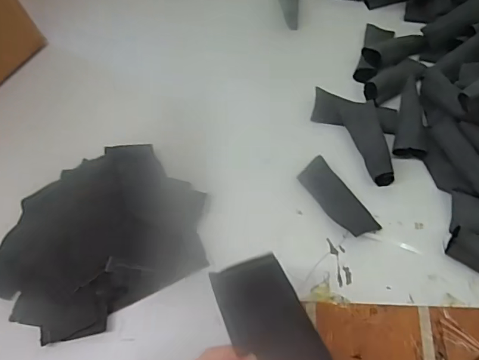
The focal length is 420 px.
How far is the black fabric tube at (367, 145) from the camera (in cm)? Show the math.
Endpoints: (355, 103), (382, 186)
True size ≈ 9.9 cm
Size in pixels = sqrt((382 - 355)^2 + (186 - 103)^2) = 87 px
Distance = focal length * true size / size in pixels = 420 * 9.9 / 87 = 47.8 cm
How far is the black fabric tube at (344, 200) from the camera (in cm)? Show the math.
Endpoints: (311, 160), (373, 231)
True size ≈ 10.1 cm
Size in pixels = sqrt((373 - 311)^2 + (231 - 160)^2) = 94 px
Distance = focal length * true size / size in pixels = 420 * 10.1 / 94 = 45.1 cm
